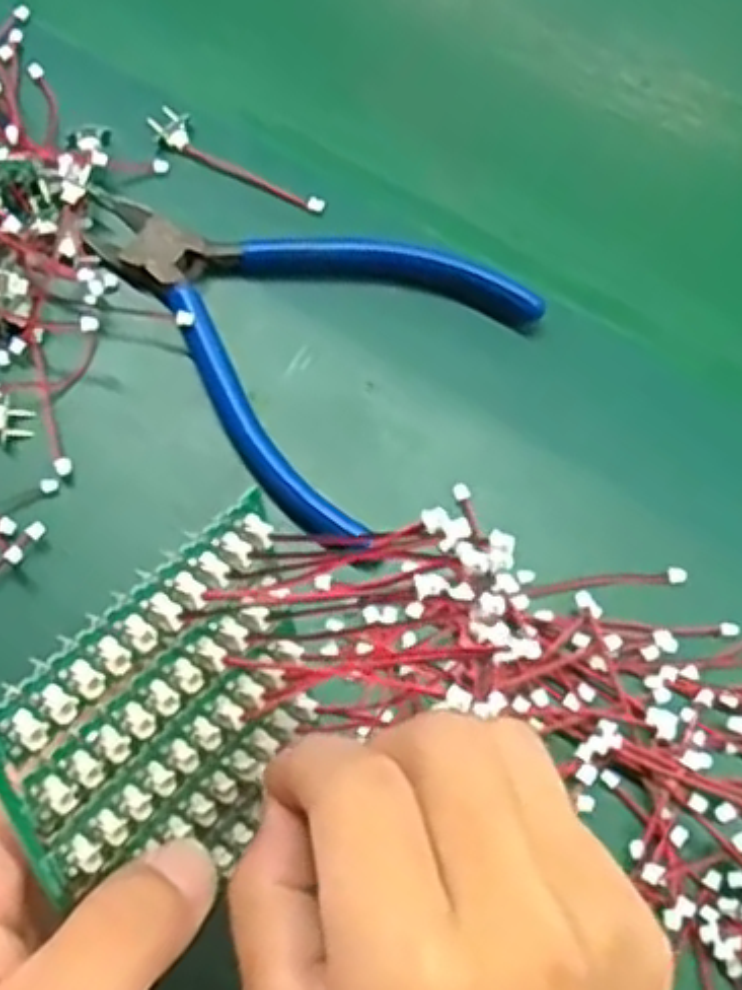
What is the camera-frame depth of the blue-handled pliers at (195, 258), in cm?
36.5
